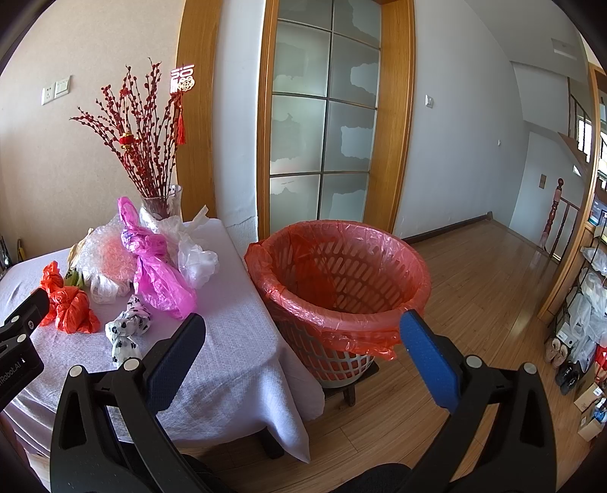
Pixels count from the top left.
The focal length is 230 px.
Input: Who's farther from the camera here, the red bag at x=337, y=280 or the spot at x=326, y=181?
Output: spot at x=326, y=181
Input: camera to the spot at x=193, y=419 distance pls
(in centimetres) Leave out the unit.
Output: 17.9
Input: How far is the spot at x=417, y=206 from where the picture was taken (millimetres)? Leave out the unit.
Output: 1742
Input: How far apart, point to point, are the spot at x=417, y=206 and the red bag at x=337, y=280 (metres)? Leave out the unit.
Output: 1.535
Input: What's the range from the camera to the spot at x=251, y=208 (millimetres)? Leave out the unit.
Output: 1101
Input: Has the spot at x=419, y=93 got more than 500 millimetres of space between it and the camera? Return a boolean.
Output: True
